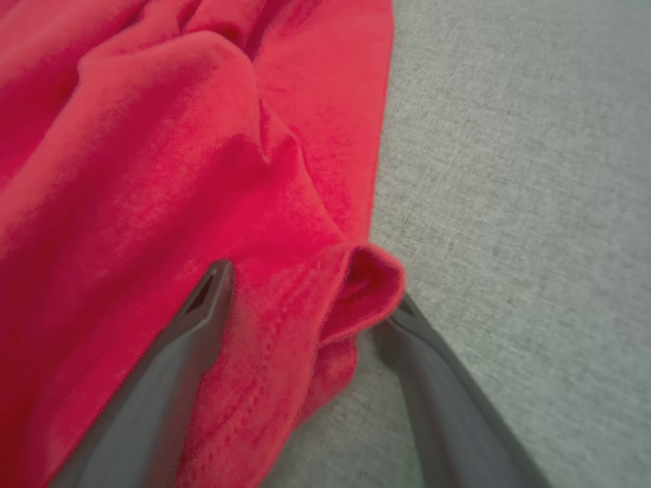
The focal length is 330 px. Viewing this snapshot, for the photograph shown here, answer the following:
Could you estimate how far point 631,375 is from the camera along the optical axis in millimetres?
92

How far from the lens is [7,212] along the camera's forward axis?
0.081 m

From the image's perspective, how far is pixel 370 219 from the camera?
0.108 metres

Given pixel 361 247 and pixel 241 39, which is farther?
pixel 241 39

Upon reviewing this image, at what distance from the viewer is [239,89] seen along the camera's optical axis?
0.364 ft

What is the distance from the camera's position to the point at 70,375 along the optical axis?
0.082 metres

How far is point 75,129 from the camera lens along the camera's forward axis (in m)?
0.092

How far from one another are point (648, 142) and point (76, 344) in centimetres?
20.7

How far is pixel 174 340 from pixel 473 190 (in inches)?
4.02

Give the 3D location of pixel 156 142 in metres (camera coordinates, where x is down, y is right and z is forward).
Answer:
(-0.033, -0.055, 0.103)

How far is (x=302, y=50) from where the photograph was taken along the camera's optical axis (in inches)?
5.54

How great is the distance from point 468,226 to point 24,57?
0.162 metres

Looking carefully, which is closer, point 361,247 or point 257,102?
point 361,247

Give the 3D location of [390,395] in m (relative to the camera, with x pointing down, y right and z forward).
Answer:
(0.038, 0.016, 0.086)

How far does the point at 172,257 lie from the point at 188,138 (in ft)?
0.128

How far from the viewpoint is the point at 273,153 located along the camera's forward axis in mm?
111

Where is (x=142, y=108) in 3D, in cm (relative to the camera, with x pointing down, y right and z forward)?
(-4.4, -6.0, 10.2)

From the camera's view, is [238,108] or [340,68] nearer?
[238,108]

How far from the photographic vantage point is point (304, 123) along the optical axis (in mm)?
121

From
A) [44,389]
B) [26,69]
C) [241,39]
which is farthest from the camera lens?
[241,39]

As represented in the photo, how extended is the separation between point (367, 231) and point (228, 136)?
0.053m

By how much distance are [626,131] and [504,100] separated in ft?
0.151

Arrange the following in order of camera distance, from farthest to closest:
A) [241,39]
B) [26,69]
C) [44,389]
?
[241,39], [26,69], [44,389]
